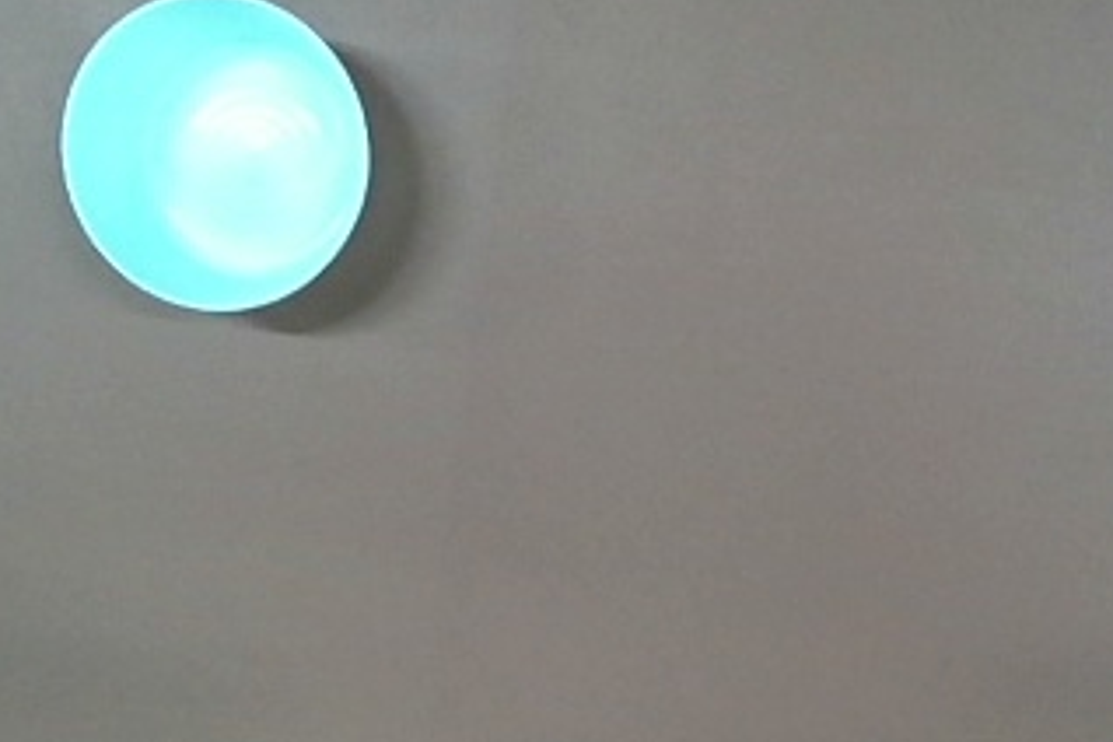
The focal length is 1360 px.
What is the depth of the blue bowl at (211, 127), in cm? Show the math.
True size: about 12.0 cm
Opposite edges: (107, 258), (322, 42)
Size in pixels = sqrt((322 - 107)^2 + (258 - 42)^2) = 305 px
Depth = focal length * true size / size in pixels = 1360 * 12.0 / 305 = 53.5 cm
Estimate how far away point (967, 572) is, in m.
0.567
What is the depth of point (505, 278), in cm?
55.9
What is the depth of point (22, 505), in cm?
58.3
